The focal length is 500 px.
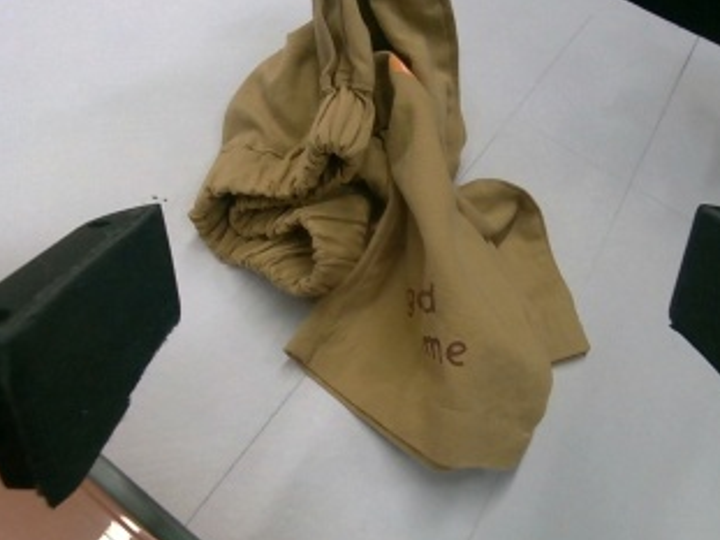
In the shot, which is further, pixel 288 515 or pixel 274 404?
pixel 274 404

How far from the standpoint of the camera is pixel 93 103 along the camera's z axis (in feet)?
0.944

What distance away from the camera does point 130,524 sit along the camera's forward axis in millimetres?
178

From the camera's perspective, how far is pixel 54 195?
0.251m

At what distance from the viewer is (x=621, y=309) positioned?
268 mm

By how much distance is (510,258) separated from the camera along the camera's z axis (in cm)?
27.0

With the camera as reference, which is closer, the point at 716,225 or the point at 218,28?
the point at 716,225

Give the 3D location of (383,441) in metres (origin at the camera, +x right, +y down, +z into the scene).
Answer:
(0.010, 0.072, 0.210)

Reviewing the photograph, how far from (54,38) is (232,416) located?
0.258 meters

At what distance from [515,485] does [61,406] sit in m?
0.192

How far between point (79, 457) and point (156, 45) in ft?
1.041

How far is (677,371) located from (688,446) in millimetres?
39

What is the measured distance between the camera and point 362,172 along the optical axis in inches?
9.25

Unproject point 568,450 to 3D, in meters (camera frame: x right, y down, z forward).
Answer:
(0.094, 0.081, 0.220)

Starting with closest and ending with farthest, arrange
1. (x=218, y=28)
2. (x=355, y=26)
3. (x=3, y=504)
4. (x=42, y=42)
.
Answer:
(x=3, y=504) → (x=355, y=26) → (x=42, y=42) → (x=218, y=28)

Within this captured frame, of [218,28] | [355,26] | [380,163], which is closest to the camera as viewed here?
[355,26]

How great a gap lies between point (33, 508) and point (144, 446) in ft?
0.124

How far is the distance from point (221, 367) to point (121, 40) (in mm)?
227

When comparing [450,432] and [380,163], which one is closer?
[450,432]

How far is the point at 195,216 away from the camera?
23.5 centimetres

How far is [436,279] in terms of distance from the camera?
190 millimetres

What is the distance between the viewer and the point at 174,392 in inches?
8.22

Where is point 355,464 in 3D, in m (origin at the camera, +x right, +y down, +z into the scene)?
(-0.001, 0.079, 0.203)
